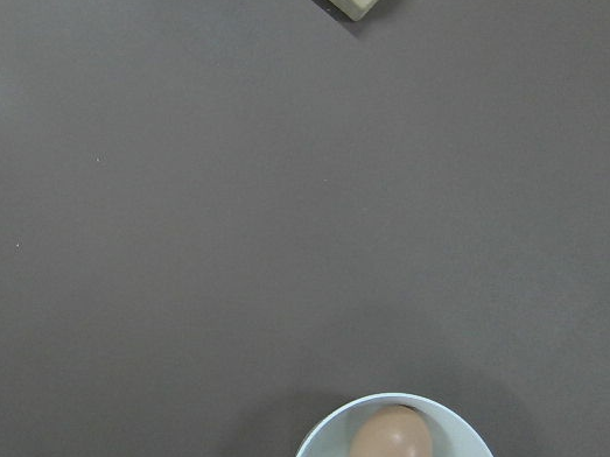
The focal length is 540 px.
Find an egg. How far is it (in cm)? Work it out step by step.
Location: (392, 447)
Opposite edges: (350, 451), (430, 451)
Size in the image = 430 − 350 = 80 px
Actual size ≈ 4.3 cm
Distance from the camera = focal length × actual size ÷ size in the image = 540 × 4.3 ÷ 80 = 29.0 cm
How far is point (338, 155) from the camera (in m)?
0.361
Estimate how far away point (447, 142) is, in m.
0.369
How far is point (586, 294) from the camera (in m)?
0.357
